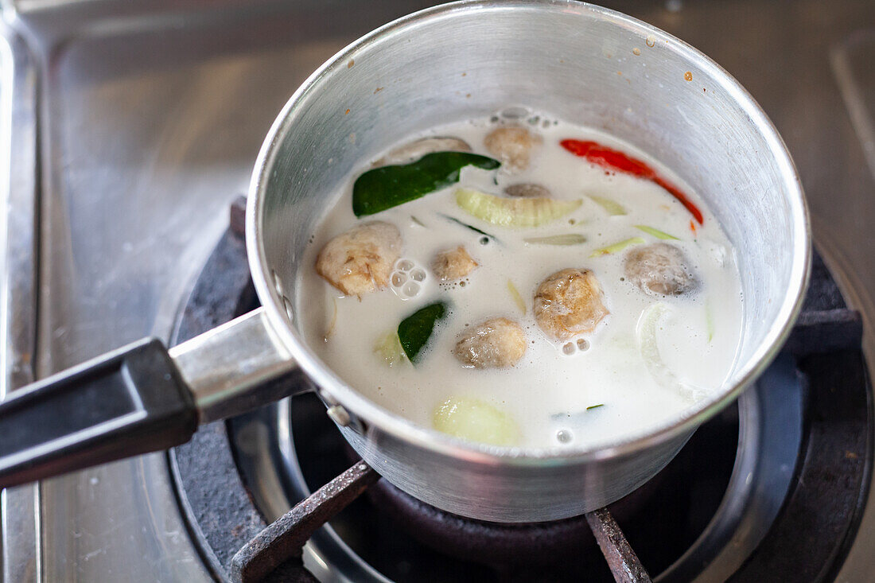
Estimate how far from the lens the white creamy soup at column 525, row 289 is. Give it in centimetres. Around 35.2 cm.
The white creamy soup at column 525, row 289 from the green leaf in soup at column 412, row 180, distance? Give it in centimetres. Around 5.9 cm.
